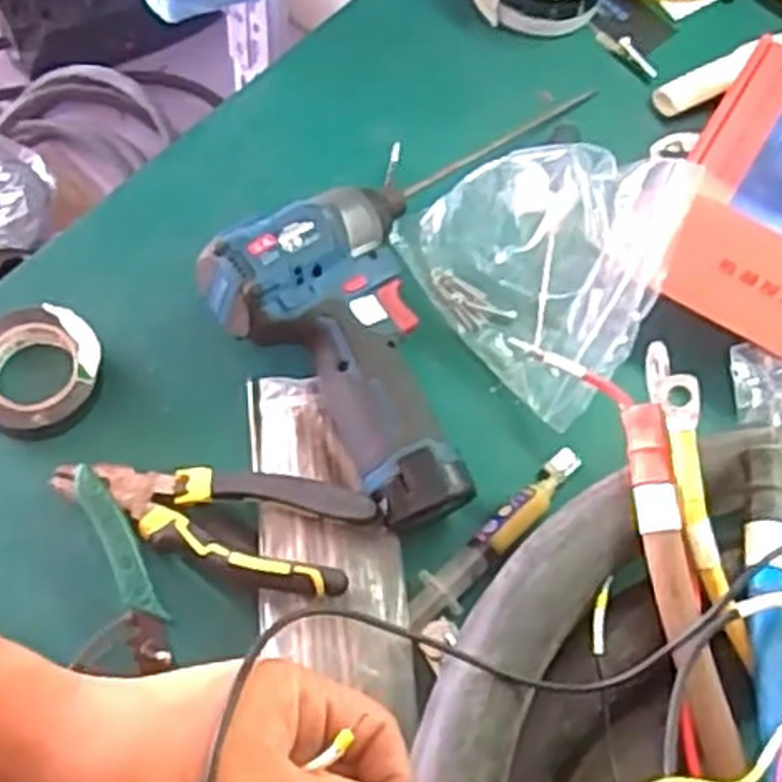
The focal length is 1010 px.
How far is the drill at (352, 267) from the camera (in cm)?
54.0
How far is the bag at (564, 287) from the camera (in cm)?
54.9
